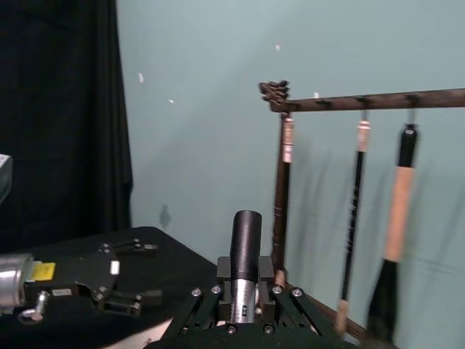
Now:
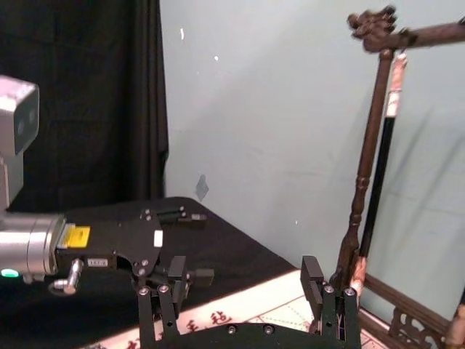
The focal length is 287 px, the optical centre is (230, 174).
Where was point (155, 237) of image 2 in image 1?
[112, 267]
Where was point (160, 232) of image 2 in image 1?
[116, 262]
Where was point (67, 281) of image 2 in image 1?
[35, 309]
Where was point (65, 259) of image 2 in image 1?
[33, 292]
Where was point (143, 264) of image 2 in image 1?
[101, 290]
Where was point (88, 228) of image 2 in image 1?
[53, 264]
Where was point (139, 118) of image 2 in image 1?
[103, 155]
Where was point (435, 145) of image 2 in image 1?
[336, 176]
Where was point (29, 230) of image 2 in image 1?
[1, 269]
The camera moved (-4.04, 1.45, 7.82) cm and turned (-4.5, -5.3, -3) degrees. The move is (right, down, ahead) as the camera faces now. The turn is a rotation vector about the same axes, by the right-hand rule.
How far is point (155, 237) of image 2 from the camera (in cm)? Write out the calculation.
In image 1: (112, 267)
Lens distortion: small
Corrected for the turn = (112, 267) rotated by (4.5, 5.3, 3) degrees = (140, 235)
Disparity in x = 140 - 155 = -15 px
Pixels from centre = 140 - 230 = -90 px
Depth = (focal length * move right - pixels from centre * move ahead) / disparity = (287 * (-4.04) - (-90) * 7.82) / (-15) = (-1159.48 - (-703.8)) / (-15) = -455.68 / (-15) = 30.4 cm
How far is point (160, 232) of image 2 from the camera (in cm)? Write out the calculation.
In image 1: (116, 262)
Lens distortion: small
Corrected for the turn = (116, 262) rotated by (4.5, 5.3, 3) degrees = (144, 230)
Disparity in x = 144 - 160 = -16 px
Pixels from centre = 144 - 230 = -86 px
Depth = (focal length * move right - pixels from centre * move ahead) / disparity = (287 * (-4.04) - (-86) * 7.82) / (-16) = (-1159.48 - (-672.52)) / (-16) = -486.96 / (-16) = 30.4 cm
